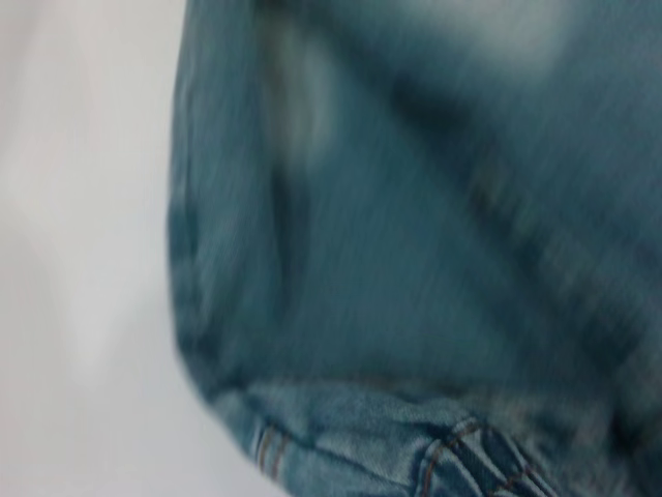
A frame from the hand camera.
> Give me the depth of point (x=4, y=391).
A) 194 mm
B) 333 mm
B)
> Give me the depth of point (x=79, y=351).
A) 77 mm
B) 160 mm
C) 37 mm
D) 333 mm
D)
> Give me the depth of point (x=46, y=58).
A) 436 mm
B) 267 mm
A)
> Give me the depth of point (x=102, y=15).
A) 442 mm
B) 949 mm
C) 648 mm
A)
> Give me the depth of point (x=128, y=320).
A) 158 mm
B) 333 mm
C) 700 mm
B)
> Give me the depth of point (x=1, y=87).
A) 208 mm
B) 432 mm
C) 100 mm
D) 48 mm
B)
